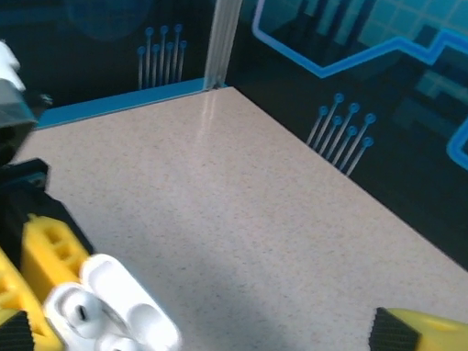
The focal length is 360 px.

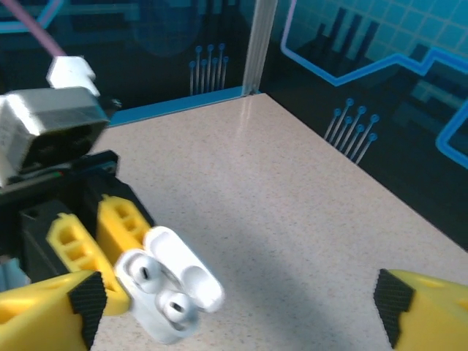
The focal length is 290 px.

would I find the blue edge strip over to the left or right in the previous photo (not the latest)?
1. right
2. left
2.
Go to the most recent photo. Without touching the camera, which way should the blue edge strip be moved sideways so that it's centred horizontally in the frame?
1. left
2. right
2.
